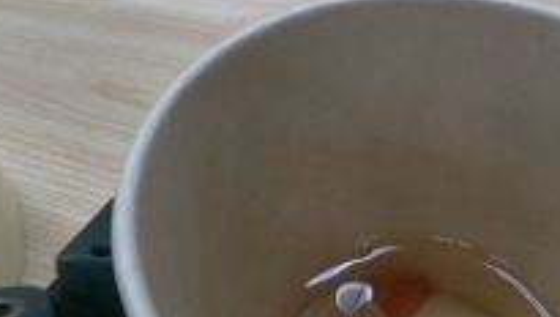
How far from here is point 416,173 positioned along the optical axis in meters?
0.118

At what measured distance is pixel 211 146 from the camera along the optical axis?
89mm

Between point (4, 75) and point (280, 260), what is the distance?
163 mm

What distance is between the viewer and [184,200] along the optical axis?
83 millimetres

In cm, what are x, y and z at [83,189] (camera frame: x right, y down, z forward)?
(-5.7, 0.9, 18.5)

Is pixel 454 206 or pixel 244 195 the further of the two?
pixel 454 206

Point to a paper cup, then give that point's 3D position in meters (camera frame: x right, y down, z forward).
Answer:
(454, 241), at (0.039, 0.018, 0.128)

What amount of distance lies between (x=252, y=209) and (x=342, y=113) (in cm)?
2.3

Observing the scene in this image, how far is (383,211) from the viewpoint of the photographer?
127 millimetres

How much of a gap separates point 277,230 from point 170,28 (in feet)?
0.509

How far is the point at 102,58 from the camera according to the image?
23.4 centimetres

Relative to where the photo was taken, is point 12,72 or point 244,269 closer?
point 244,269

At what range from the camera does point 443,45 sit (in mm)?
96

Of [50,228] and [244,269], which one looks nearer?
[244,269]

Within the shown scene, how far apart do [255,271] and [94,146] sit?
111 mm

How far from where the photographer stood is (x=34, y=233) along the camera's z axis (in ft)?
0.576

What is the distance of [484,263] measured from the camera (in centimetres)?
12.3

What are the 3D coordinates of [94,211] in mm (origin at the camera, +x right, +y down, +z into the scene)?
(-52, 15, 179)
